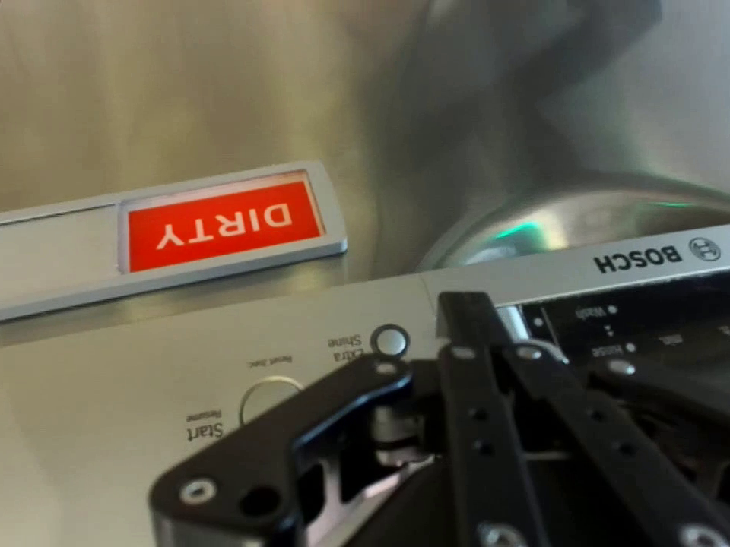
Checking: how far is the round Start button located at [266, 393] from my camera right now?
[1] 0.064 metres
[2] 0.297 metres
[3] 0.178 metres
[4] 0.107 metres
3
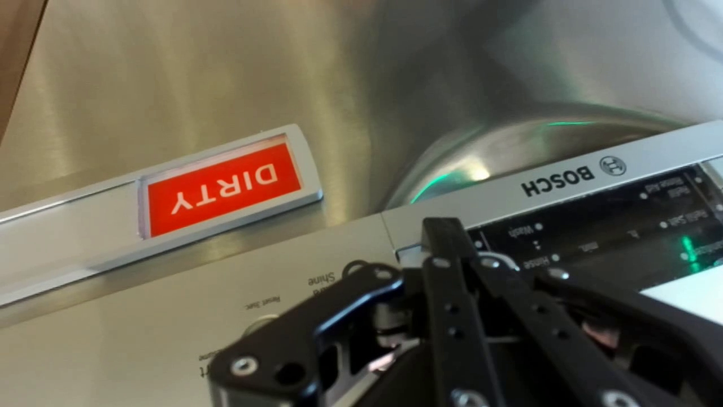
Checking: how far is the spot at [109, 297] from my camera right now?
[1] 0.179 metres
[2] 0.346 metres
1
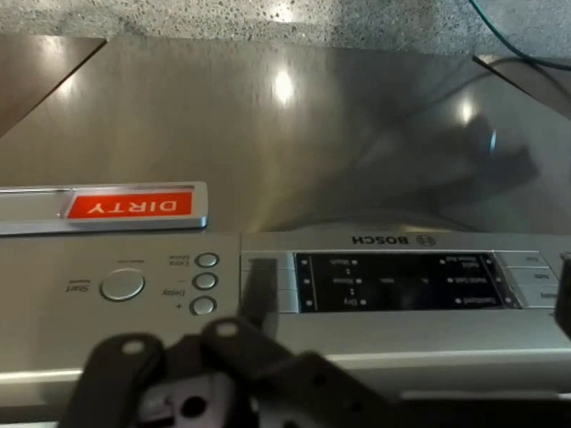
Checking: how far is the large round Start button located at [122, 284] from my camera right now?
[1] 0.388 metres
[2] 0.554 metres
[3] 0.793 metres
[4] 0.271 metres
4
